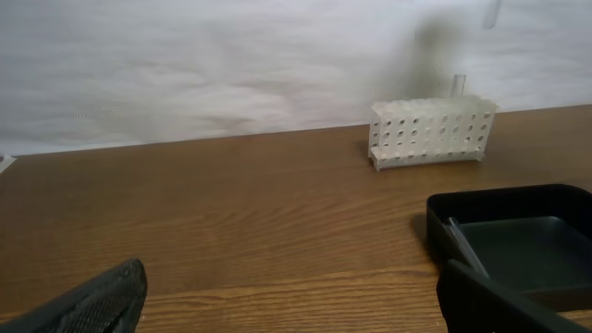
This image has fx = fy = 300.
Q1. Which side of the fingers is the white rack located at (432,129) on, and how far over (mm)? Number only. Count left as positive.
A1. -195

Q2. Which side of the fingers is the black tray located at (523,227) on, and how far over (mm)? Number only. Positive means left.
A2. -259

Q3. Tell me the along-axis distance from the gripper's tips to the black tray. Use mm. Number only.
A3. 226

Q4. How far forward along the gripper's pointing direction does the white rack located at (432,129) sit relative to the gripper's fingertips (mm)? Number only.
A4. 378

